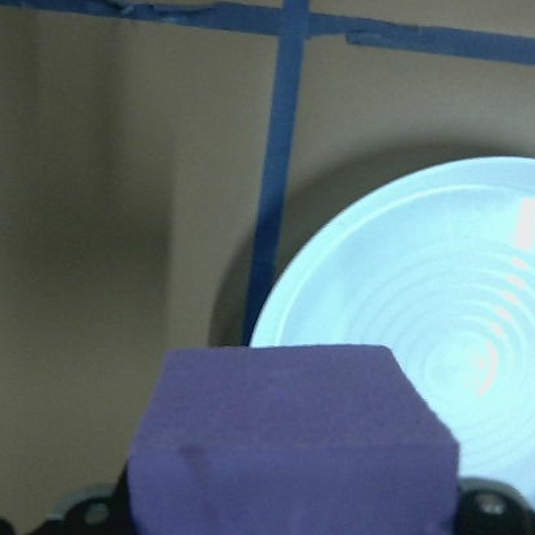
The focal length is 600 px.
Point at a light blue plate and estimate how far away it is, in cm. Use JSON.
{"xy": [479, 344], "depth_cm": 25.9}
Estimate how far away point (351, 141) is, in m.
0.239
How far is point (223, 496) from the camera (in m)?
0.109
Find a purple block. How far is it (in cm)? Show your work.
Pixel: (292, 432)
Endpoints: (132, 442), (455, 442)
Span in the image = 455 - 132 = 323 px
Actual span ≈ 5.9 cm
Distance = focal length * actual span / span in the image = 600 * 5.9 / 323 = 11.0 cm
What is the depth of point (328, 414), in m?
0.120
